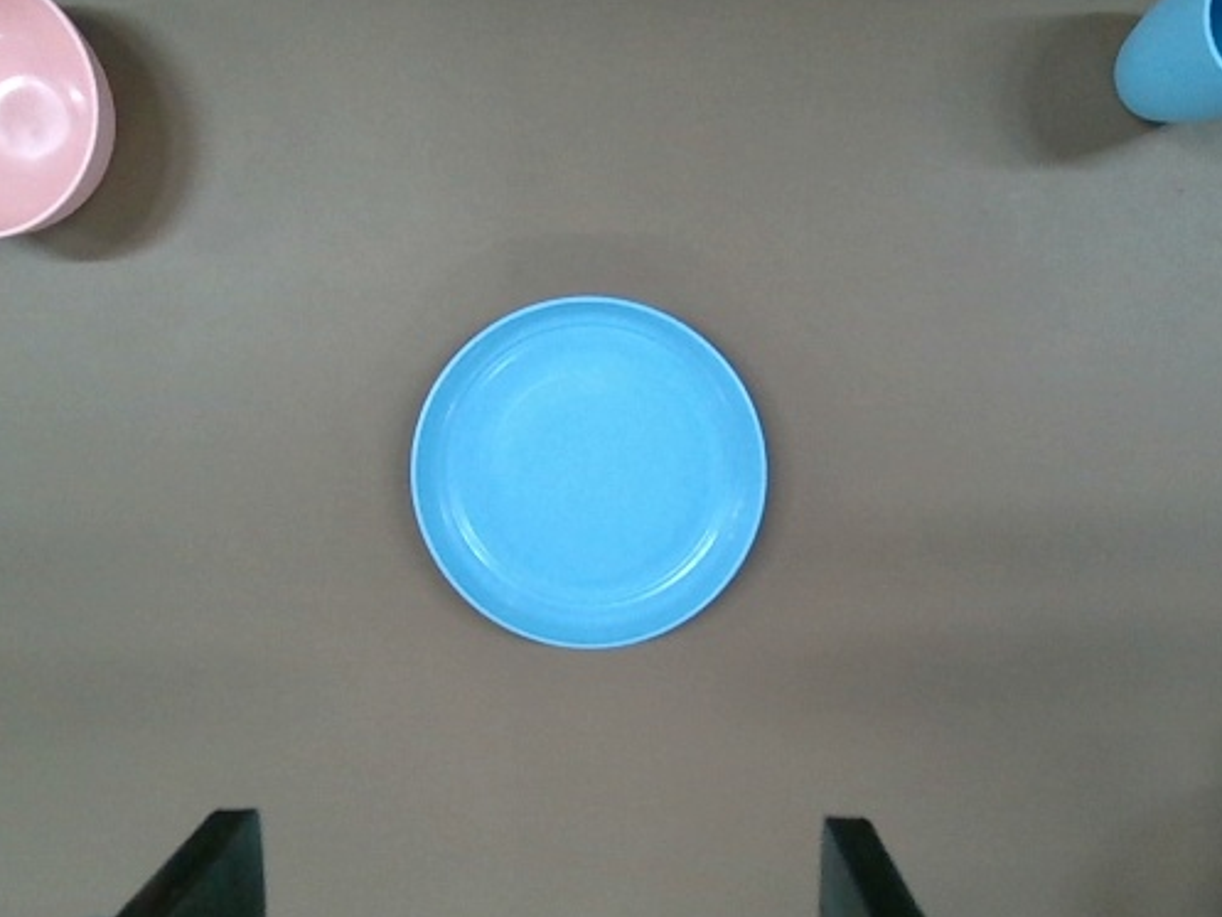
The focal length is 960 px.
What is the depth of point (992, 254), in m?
0.531
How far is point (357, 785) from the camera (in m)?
0.585
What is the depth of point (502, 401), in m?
0.543
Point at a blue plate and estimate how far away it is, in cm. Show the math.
Location: (588, 453)
Opposite edges: (411, 473), (765, 473)
Size in pixels = 765 - 411 = 354 px
Actual size ≈ 20.0 cm
Depth = focal length * actual size / size in pixels = 960 * 20.0 / 354 = 54.2 cm
